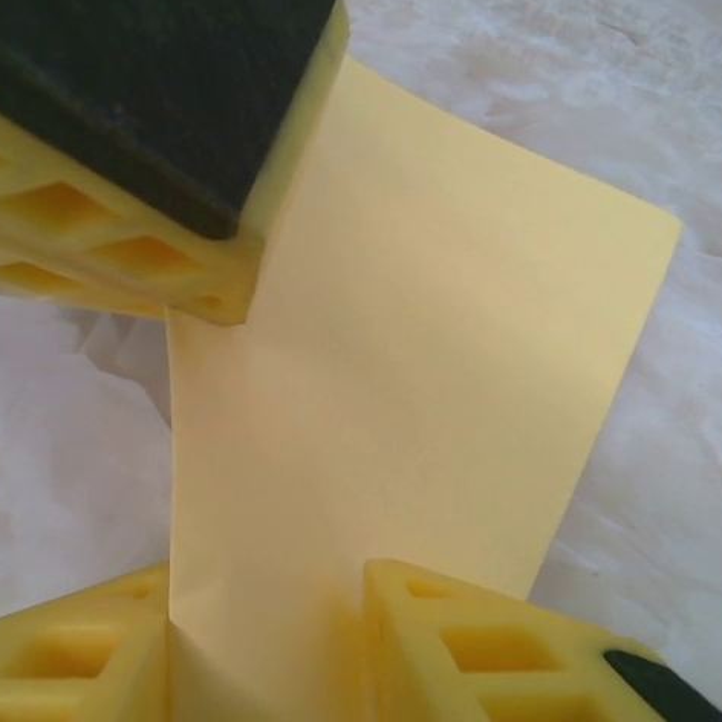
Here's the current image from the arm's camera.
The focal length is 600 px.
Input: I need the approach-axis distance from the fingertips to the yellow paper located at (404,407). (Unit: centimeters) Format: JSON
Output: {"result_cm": 4.6}
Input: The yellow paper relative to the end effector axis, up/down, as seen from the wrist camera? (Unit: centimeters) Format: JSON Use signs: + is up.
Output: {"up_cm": 0.6}
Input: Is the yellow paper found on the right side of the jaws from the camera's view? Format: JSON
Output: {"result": true}
